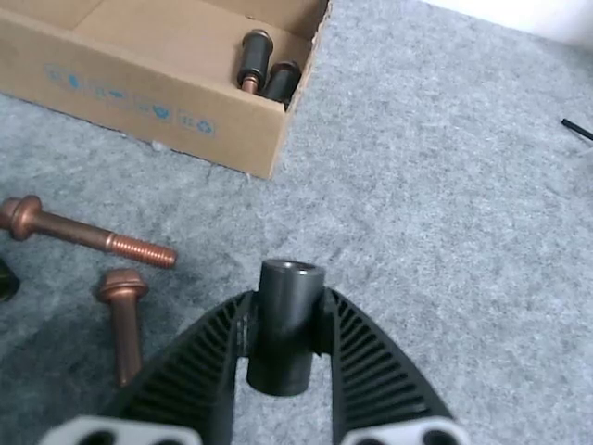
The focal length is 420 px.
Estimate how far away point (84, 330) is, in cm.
17.0
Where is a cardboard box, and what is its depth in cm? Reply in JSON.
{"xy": [145, 69], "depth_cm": 19.1}
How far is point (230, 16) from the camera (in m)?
0.310
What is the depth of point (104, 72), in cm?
19.7
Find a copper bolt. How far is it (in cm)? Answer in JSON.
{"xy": [124, 287], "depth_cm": 17.3}
